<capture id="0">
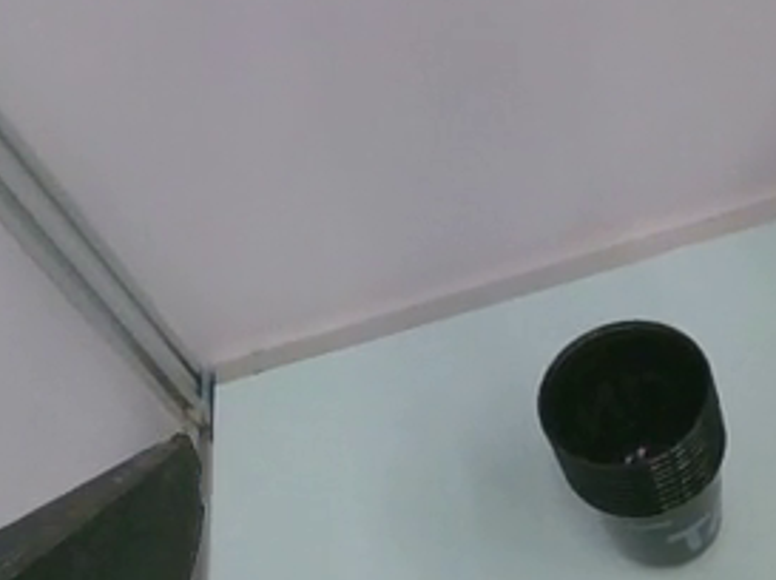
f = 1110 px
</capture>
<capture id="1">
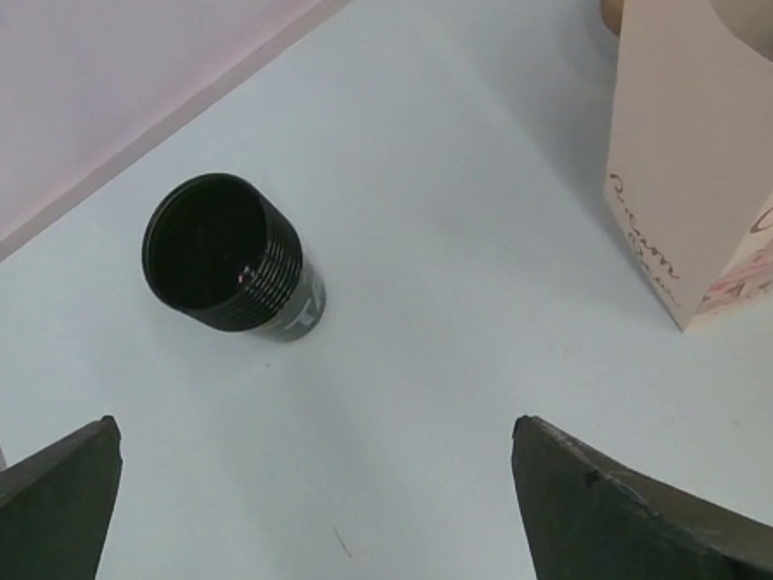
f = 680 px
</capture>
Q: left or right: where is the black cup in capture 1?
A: left
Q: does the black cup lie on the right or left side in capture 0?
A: right
